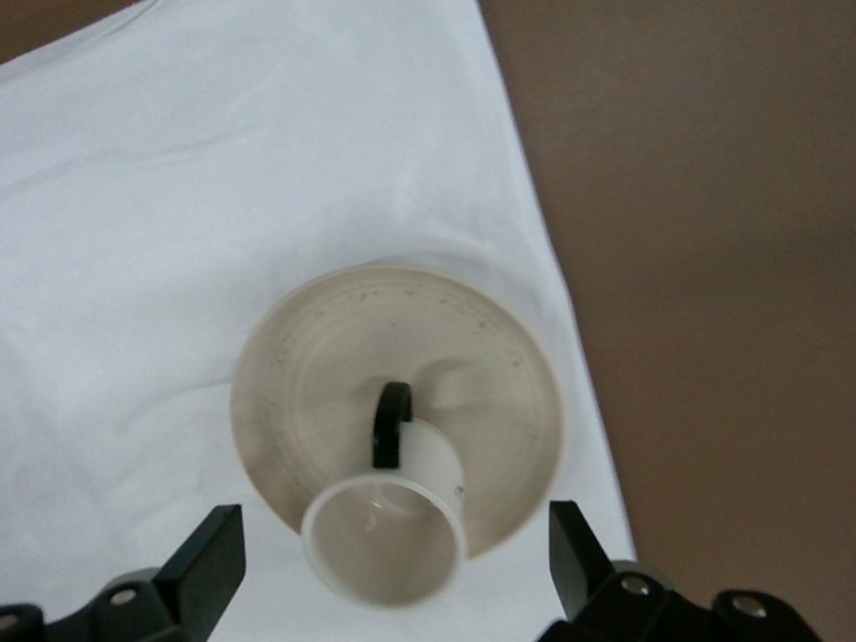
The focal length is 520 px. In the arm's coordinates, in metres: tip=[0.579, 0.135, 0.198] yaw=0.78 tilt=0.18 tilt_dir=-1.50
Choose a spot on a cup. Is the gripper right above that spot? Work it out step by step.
Cup: pixel (381, 531)
Where the gripper would land: (446, 340)
Offset right in the picture ≈ -0.045 m
Offset up in the picture ≈ -0.135 m
Picture right, in the arm's axes = (cos(yaw), sin(yaw)) = (cos(0.78), sin(0.78)) = (0.711, 0.703)
Picture up, in the arm's axes = (-sin(yaw), cos(yaw)) = (-0.703, 0.711)
Move = offset right * picture right + offset up * picture up = -0.045 * (0.711, 0.703) + (-0.135) * (-0.703, 0.711) = (0.063, -0.128) m
New position = tip + move = (0.579, 0.135) + (0.063, -0.128) = (0.642, 0.007) m
Length of the move = sqrt(0.063^2 + (-0.128)^2) = 0.143 m
Lined up (within 0.02 m)? 0.143 >= 0.02, so no
